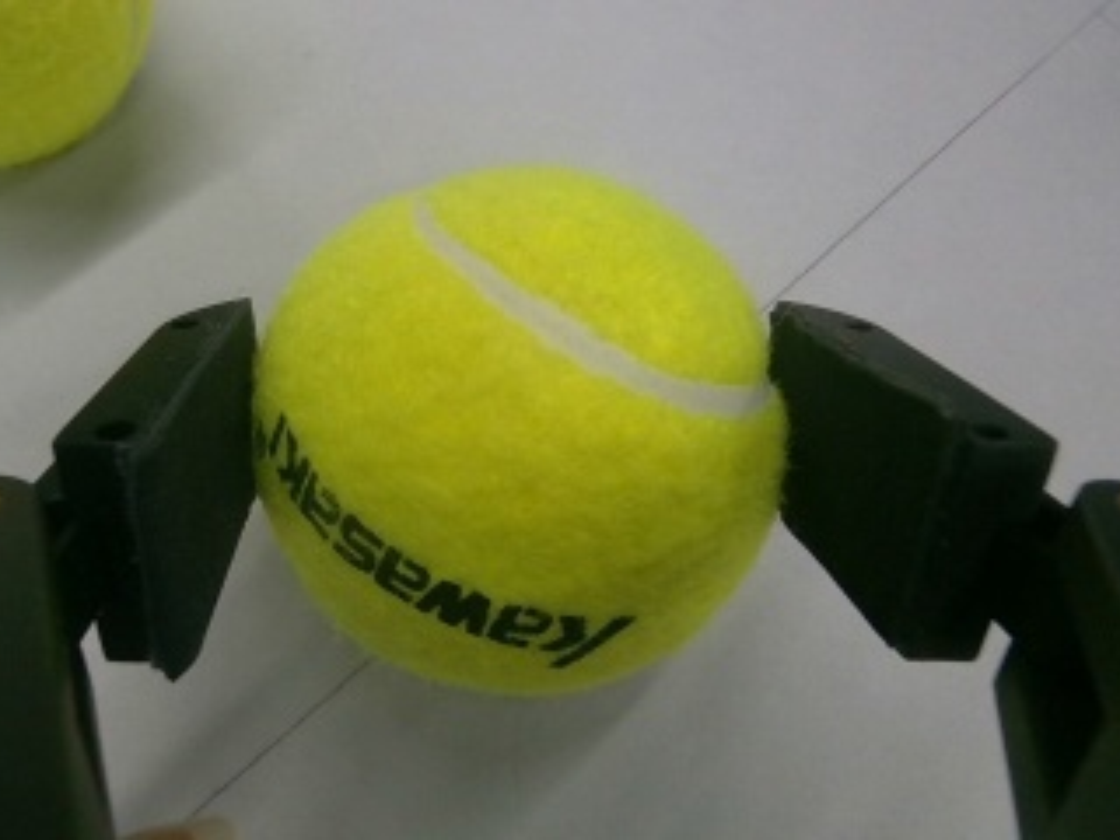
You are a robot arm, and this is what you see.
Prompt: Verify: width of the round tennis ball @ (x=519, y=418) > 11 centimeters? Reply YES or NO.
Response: NO

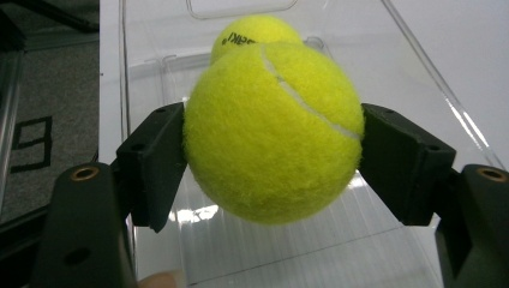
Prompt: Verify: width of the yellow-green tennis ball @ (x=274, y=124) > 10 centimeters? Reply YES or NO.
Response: NO

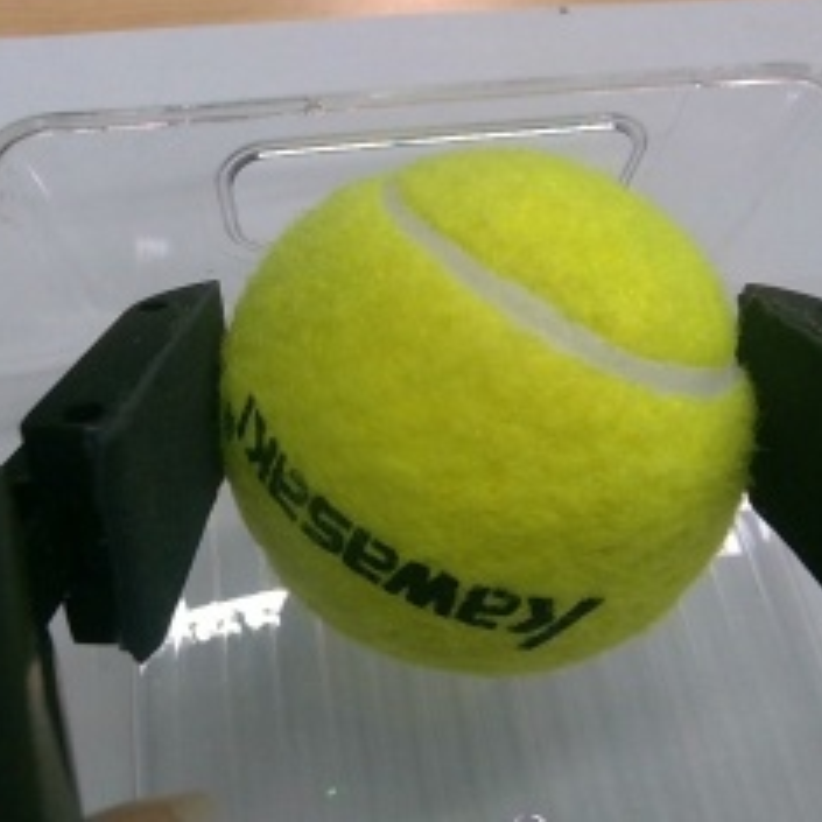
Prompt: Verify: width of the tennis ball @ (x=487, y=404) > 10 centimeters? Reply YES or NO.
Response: NO

